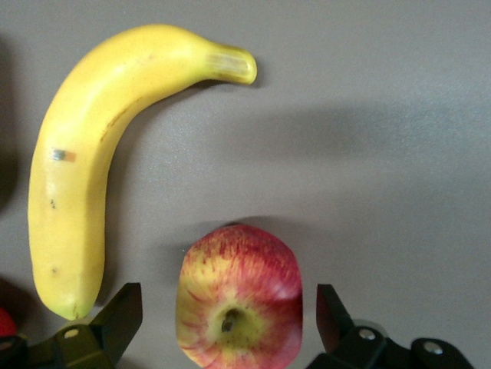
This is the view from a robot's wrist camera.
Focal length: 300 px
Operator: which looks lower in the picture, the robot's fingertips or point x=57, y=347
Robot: Point x=57, y=347 is lower in the picture.
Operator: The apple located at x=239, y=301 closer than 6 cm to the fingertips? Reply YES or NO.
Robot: YES.
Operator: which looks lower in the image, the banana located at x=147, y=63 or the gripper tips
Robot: In the image, the gripper tips appear lower than the banana located at x=147, y=63.
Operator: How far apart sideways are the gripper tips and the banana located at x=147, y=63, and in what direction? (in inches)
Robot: Looks like 1.6 in left.
